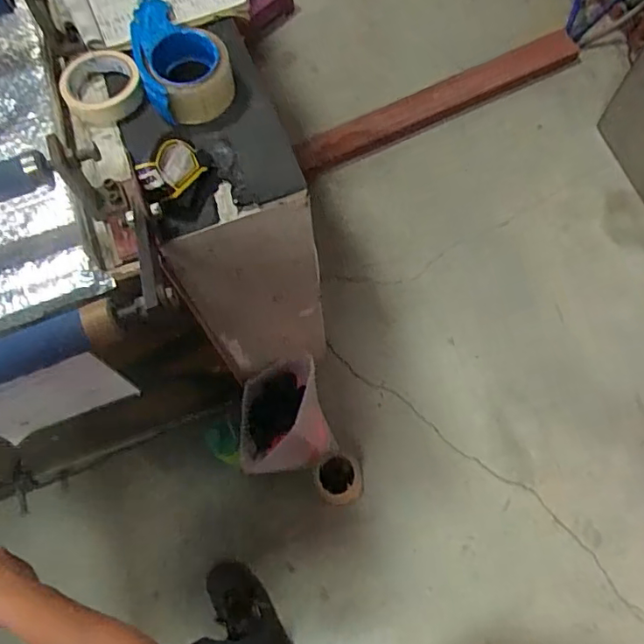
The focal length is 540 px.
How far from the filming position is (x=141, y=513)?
122.4 cm

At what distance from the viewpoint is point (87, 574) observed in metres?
1.19

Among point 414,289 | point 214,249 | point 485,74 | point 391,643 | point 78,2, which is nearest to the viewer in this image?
point 214,249

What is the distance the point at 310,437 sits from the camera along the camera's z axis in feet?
3.67

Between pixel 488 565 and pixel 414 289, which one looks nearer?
pixel 488 565

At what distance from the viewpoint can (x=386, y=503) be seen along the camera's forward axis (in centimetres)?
121.0

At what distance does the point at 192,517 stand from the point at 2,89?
36.43 inches

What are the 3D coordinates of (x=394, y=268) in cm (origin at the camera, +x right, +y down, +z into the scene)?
(18.9, -14.1, 141.5)

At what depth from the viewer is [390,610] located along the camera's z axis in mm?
1149

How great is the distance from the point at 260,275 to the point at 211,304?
9.3cm

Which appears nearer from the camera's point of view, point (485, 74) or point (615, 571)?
point (615, 571)

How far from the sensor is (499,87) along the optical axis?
1561 millimetres

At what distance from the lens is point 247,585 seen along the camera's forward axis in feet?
3.92

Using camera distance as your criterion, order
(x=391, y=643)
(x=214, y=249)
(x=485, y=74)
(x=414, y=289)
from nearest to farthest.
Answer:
1. (x=214, y=249)
2. (x=391, y=643)
3. (x=414, y=289)
4. (x=485, y=74)

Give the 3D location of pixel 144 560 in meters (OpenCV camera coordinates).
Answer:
(-0.396, 0.533, 1.208)

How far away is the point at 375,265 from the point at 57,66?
2.892ft

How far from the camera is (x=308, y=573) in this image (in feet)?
3.92

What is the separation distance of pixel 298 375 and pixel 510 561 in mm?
603

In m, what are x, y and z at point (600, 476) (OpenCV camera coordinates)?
(0.621, 0.344, 1.205)

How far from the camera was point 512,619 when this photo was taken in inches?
43.78

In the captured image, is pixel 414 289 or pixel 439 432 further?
pixel 414 289

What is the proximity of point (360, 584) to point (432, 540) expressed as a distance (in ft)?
0.61

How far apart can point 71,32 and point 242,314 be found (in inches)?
16.98
